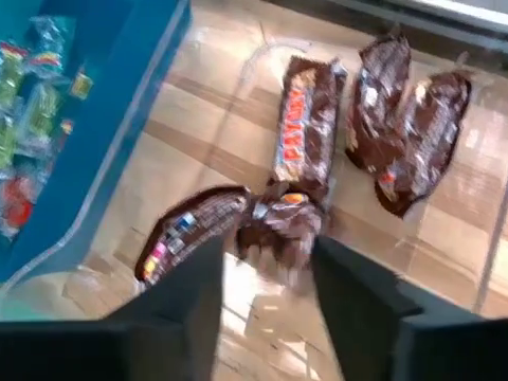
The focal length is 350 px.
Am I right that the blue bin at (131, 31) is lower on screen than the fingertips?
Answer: no
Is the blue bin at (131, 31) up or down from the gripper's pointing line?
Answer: up
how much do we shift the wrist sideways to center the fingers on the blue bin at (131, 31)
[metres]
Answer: left by 0.081
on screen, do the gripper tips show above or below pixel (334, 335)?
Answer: above
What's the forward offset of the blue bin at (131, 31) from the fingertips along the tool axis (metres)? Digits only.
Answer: 0.148
